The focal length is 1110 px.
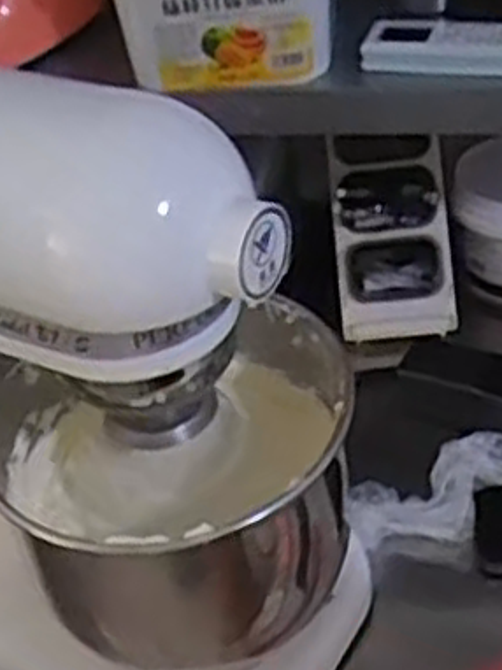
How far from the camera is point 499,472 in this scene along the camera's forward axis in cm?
86.4

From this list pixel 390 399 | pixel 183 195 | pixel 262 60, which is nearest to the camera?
pixel 183 195

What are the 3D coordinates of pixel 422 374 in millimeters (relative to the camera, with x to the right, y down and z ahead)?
(142, 33, 928)

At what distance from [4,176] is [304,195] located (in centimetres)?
49.7

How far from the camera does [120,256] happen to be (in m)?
0.56

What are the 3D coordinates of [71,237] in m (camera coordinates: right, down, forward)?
(-0.090, -0.049, 0.558)

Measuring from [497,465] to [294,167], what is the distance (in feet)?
1.08

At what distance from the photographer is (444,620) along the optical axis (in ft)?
3.96

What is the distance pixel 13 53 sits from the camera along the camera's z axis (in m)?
0.89

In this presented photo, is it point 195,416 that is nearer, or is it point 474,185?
point 195,416

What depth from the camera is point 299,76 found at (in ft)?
2.60

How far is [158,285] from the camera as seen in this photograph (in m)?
0.55

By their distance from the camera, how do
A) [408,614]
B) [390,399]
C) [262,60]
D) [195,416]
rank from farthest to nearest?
[408,614], [390,399], [262,60], [195,416]

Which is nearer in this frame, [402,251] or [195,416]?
[195,416]

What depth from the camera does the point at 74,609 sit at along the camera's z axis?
2.232 feet

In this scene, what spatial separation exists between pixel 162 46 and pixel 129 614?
0.39 meters

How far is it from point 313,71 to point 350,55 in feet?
0.10

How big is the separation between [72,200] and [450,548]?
0.42 metres

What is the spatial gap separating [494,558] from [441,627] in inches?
16.83

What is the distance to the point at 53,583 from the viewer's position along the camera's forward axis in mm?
676

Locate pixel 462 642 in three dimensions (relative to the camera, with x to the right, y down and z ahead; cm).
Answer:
(22.9, 33.3, 120.7)

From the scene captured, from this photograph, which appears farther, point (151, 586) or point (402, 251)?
point (402, 251)

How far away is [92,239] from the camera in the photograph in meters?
0.56
